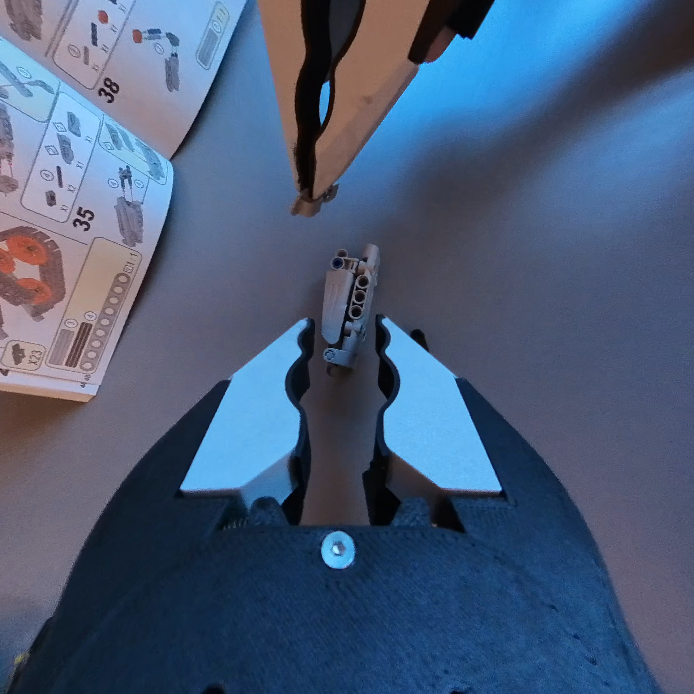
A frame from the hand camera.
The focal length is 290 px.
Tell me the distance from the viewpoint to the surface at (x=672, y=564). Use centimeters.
approx. 13cm
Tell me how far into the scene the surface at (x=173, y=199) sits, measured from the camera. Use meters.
approx. 0.21m
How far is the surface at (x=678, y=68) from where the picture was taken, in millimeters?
approx. 151mm
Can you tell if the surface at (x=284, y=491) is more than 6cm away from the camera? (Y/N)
Y
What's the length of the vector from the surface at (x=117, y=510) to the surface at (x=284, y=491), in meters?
approx. 0.03m
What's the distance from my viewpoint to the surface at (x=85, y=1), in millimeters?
approx. 157mm
